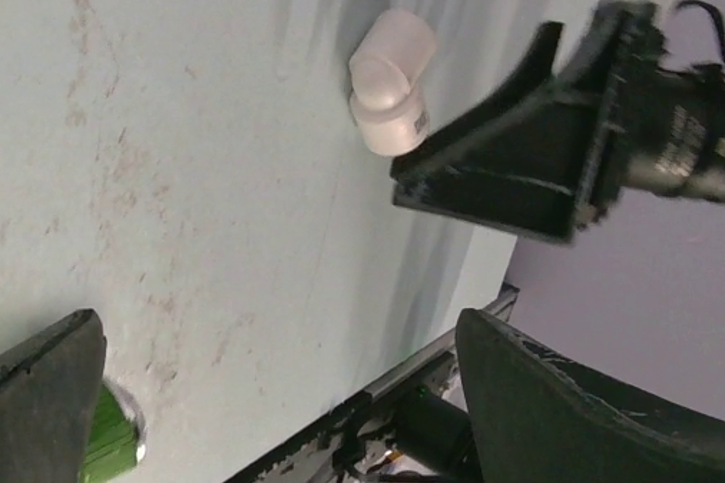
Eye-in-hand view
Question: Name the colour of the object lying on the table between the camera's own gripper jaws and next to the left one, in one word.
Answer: Green

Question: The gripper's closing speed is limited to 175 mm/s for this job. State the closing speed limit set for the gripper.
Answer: 175 mm/s

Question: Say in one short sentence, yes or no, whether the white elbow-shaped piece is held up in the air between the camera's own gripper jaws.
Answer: No, the white elbow-shaped piece is not between those jaws.

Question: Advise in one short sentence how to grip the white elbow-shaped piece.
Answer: Close the jaws gently across one of its round arms so that it doesn't roll or slip.

Question: The fitting at (390,80), relative to the gripper: left side or right side? Return JSON.
Answer: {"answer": "right"}

